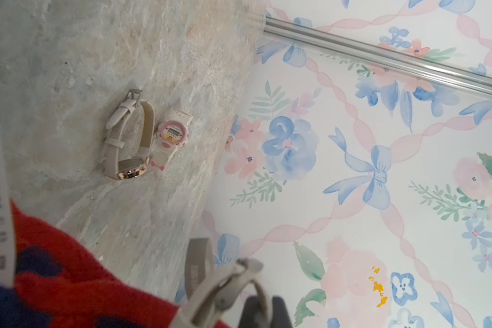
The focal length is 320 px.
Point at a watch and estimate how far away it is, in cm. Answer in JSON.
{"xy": [123, 169], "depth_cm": 25.9}
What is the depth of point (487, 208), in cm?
71.0
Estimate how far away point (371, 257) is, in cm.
68.8
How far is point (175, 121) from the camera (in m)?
0.340
